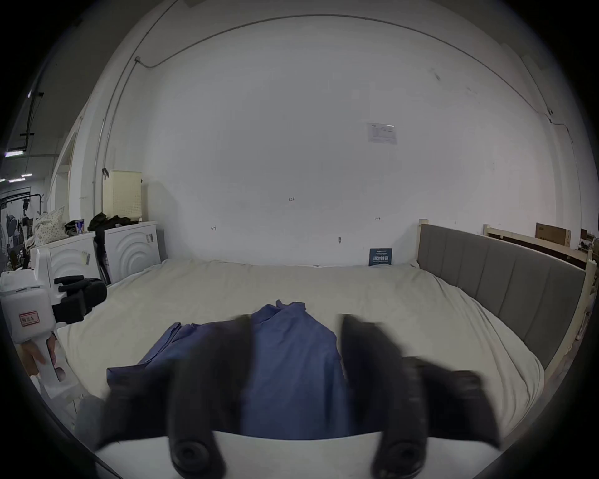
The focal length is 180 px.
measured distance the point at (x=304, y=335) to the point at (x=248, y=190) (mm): 1061
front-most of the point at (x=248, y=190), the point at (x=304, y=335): point at (x=304, y=335)
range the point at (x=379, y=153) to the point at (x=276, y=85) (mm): 965
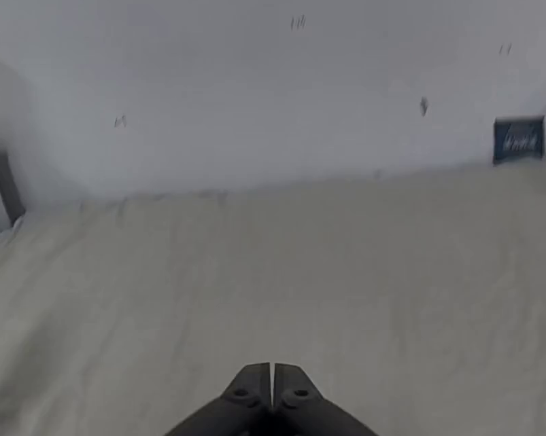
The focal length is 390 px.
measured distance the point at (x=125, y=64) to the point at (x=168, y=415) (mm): 1098
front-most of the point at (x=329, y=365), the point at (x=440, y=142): point at (x=329, y=365)
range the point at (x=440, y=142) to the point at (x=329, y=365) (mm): 858
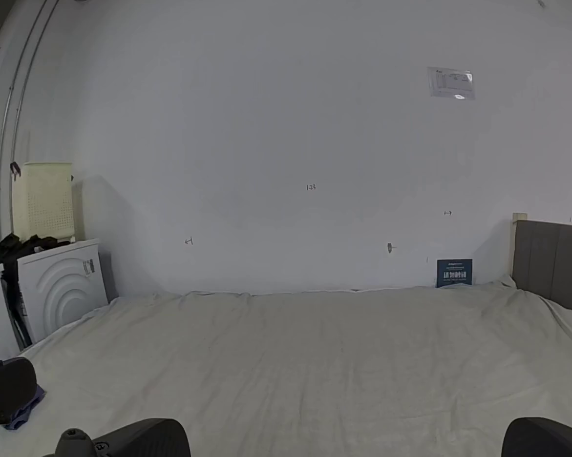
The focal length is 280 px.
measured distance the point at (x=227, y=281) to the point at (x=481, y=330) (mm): 1124
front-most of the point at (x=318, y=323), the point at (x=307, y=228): point at (x=318, y=323)
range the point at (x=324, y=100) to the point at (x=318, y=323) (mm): 964
